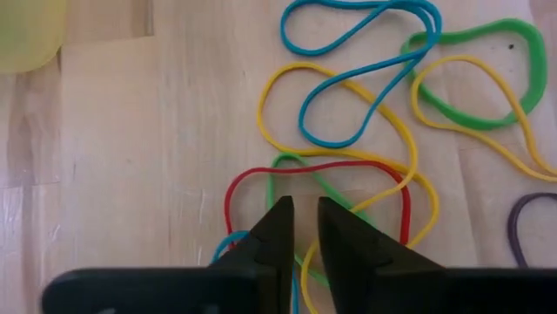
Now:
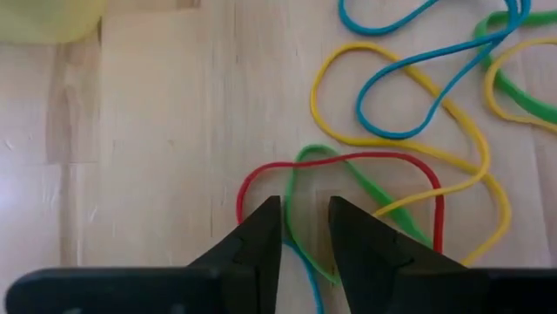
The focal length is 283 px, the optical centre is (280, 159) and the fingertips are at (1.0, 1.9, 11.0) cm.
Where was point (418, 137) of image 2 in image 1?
[355, 145]
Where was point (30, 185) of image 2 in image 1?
out of view
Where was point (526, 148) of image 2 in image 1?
[450, 150]
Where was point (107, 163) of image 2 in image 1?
[69, 183]
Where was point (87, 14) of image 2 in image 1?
[48, 43]
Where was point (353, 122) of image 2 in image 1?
[296, 134]
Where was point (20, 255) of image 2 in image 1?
out of view
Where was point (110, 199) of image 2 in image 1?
[72, 218]
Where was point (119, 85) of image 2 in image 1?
[79, 110]
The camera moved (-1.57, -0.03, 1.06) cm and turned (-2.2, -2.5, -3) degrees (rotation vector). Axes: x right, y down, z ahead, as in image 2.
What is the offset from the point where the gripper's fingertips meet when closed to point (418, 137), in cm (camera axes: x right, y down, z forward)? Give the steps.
In image 1: (355, 145)
Lens distortion: small
With the camera's turn undone = (355, 145) rotated by (2.2, 2.5, 3) degrees = (370, 138)
Parallax in x = 370 - 418 = -48 px
Pixels from centre = 370 - 280 = 90 px
Depth = (focal length * move right - pixels from centre * move ahead) / parallax = (283 * (-1.57) - 90 * 1.06) / (-48) = (-444.31 - 95.4) / (-48) = -539.71 / (-48) = 11.2 cm
Right of the camera = (x - centre x) * depth / focal length = (418 - 280) * 11.2 / 283 = 5.5 cm
Down from the camera = (y - centre y) * depth / focal length = (137 - 159) * 11.2 / 283 = -0.9 cm
From the fingertips = (right, down, depth) - fingertips = (5.5, -0.9, 11.2) - (1.0, 1.9, 11.0) = (4.5, -2.8, 0.2) cm
Between the fingers? no
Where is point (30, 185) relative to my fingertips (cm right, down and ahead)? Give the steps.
In image 1: out of view, so can't triangulate
Estimated depth ≈ 11.4 cm
Right of the camera = (x - centre x) * depth / focal length = (30 - 280) * 11.4 / 283 = -10.1 cm
Down from the camera = (y - centre y) * depth / focal length = (185 - 159) * 11.4 / 283 = 1.0 cm
From the fingertips = (right, down, depth) - fingertips = (-10.1, 1.0, 11.4) - (1.0, 1.9, 11.0) = (-11.1, -0.9, 0.4) cm
Between the fingers? no
